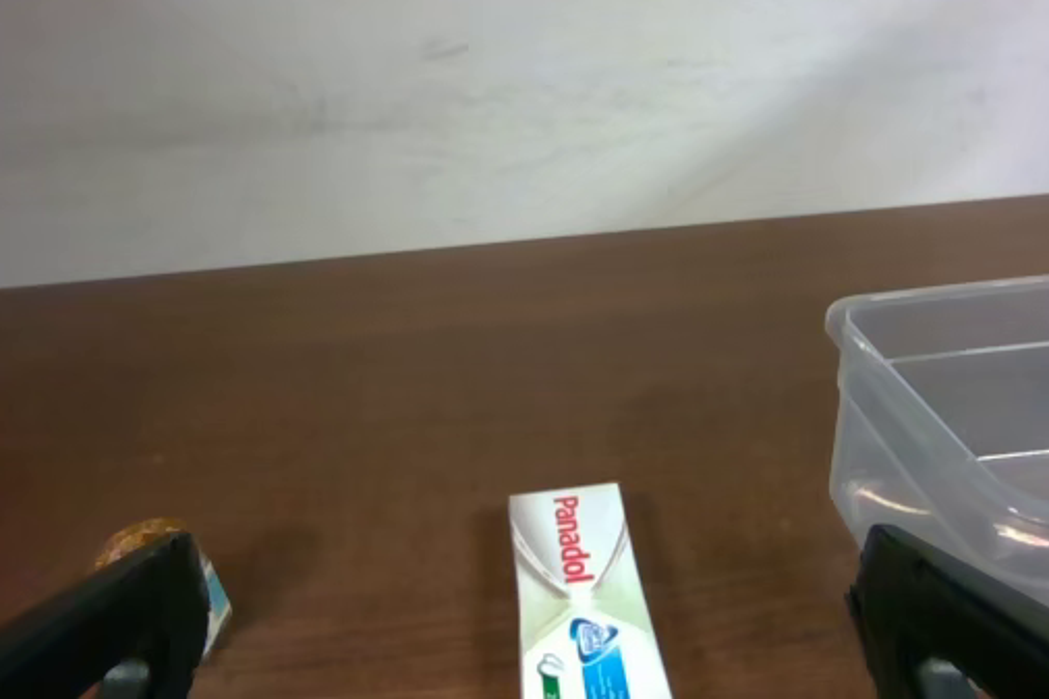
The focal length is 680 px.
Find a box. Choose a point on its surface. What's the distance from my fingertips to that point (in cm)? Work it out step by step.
Where the fingertips would meet: pixel (530, 566), depth ≈ 9.5 cm
Box: pixel (587, 633), depth ≈ 23.9 cm
Ahead = object depth − fingertip depth = 23.9 − 9.5 = 14.4 cm
Right of the fingertips ≈ 1.9 cm
Down from the fingertips ≈ 7.5 cm
Straight-line distance = √(ahead² + right² + down²) = √(14.4² + 1.9² + 7.5²) = 16.3 cm
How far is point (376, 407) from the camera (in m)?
0.411
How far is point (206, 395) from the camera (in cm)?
43.5
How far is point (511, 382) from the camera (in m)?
0.425
